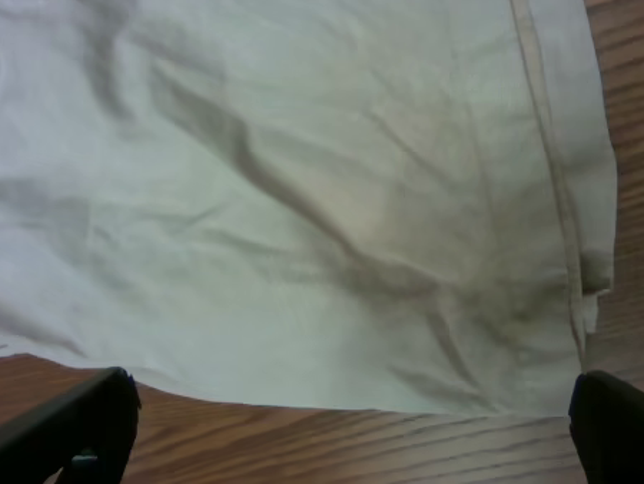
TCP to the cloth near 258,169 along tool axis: 7.0in
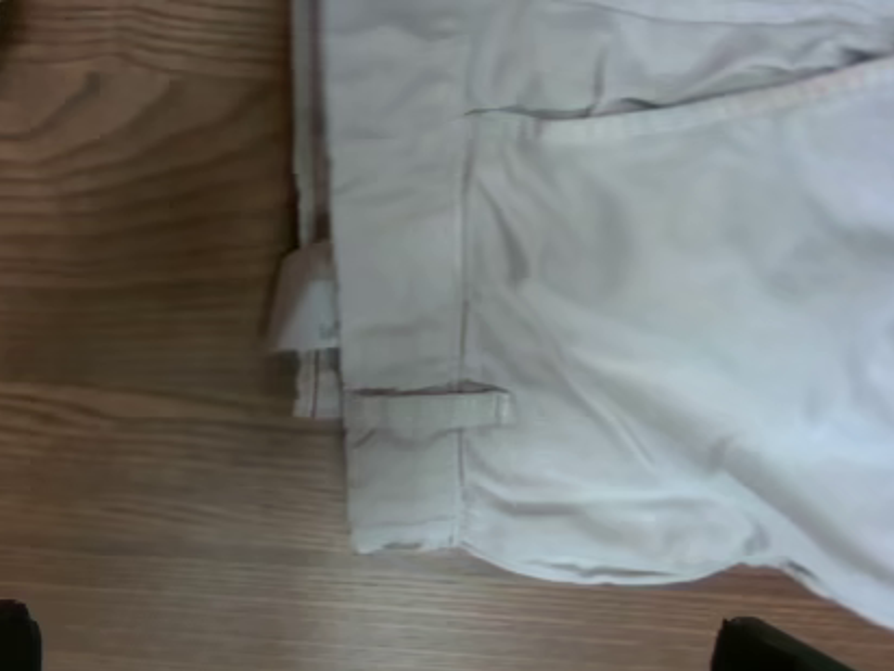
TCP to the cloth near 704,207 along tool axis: 8.2in
